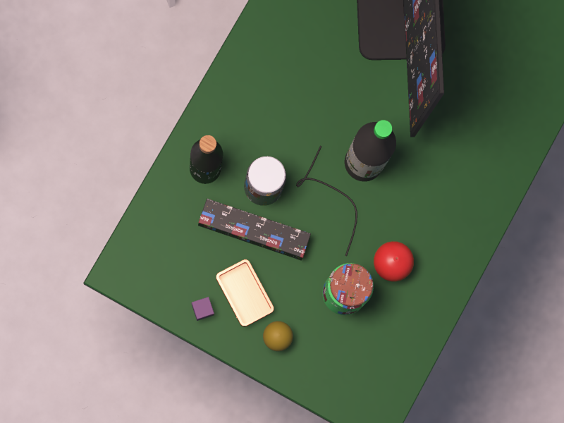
<question>Depth to the bottle @ (206,160), please. Give it in centimeters. Reply in plain English.</question>
<answer>The bottle @ (206,160) sits about 301 centimeters away.</answer>
<question>Width of the jar @ (347,289) please. Give it in centimeters. Reply in plain English.</question>
<answer>I'd estimate 8 centimeters.</answer>
<question>Width across the ball @ (278,335), please. Give it in centimeters. Reply in plain English.</question>
<answer>roughly 6 centimeters</answer>
<question>Taking depth into account, what's the distance between the jar @ (347,289) and the ball @ (278,335), in centimeters? Reply in plain English.</question>
<answer>I'd say 17 centimeters.</answer>
<question>What depth does the camera see the jar @ (347,289) at, in centimeters? Reply in plain English.</question>
<answer>About 302 centimeters.</answer>
